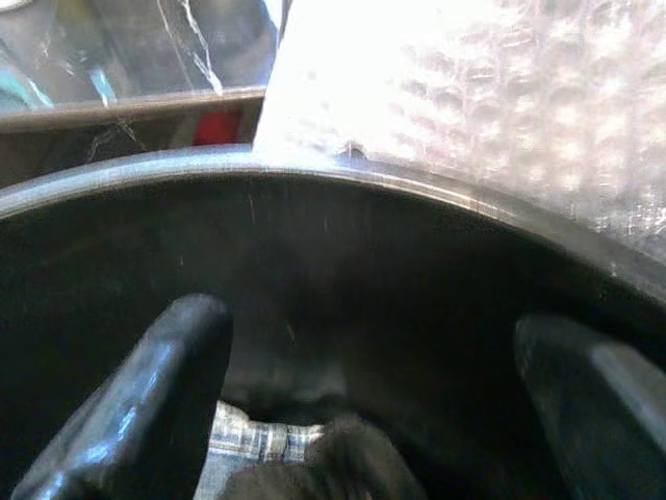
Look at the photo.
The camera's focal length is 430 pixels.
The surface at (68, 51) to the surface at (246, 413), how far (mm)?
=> 342 millimetres
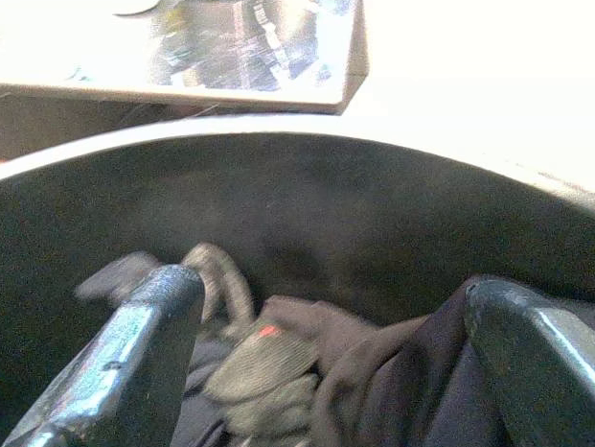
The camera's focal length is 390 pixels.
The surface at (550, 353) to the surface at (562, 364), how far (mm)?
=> 3 millimetres
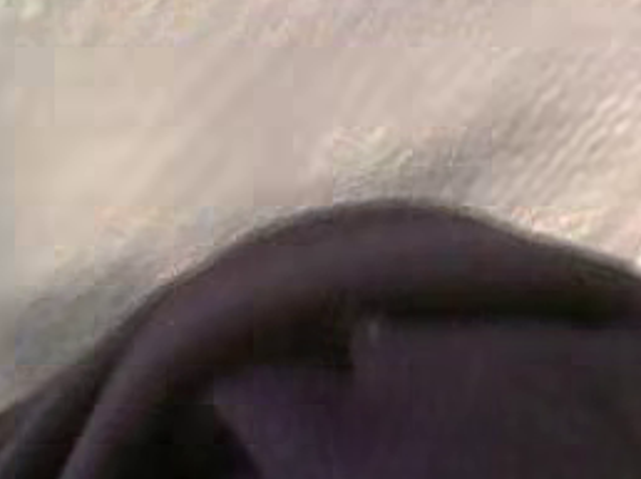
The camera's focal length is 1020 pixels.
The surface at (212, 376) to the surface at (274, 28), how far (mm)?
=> 129 millimetres
